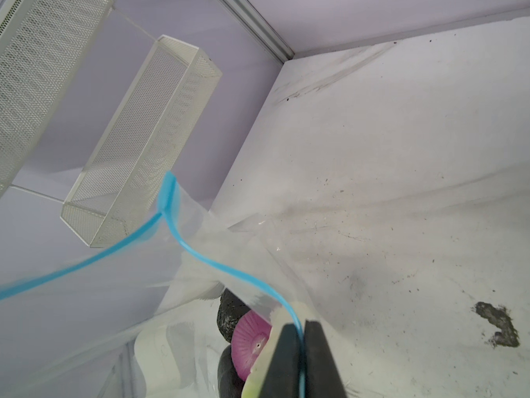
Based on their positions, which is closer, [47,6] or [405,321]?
[405,321]

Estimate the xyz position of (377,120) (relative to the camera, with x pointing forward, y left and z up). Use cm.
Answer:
(33.2, -15.1, 10.0)

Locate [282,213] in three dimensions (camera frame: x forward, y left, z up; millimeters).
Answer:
(413, -30, -20)

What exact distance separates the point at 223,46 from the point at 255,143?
21.3cm

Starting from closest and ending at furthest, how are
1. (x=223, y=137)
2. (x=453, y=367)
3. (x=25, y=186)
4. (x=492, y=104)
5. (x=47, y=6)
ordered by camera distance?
(x=453, y=367) < (x=492, y=104) < (x=47, y=6) < (x=25, y=186) < (x=223, y=137)

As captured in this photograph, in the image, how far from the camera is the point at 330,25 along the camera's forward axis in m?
0.459

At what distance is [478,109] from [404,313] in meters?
0.201

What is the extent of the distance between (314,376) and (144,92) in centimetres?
54.9

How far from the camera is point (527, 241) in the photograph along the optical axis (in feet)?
0.582

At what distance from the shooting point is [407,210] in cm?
25.9

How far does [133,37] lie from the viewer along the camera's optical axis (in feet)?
1.626

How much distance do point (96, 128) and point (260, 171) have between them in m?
0.301

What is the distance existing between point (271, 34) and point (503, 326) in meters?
0.628

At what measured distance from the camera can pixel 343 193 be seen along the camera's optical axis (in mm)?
333

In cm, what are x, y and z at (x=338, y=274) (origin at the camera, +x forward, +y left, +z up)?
(29.7, -8.5, -8.1)

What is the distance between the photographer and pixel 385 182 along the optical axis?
290 millimetres

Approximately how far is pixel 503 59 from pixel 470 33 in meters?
0.059

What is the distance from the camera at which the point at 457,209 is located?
0.728 feet

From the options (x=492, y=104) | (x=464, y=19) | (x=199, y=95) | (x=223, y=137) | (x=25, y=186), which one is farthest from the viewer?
(x=223, y=137)

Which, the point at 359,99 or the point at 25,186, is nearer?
the point at 359,99

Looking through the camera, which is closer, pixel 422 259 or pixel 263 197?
pixel 422 259

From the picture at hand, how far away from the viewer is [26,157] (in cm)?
40.4

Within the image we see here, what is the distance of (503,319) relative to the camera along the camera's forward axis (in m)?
0.176
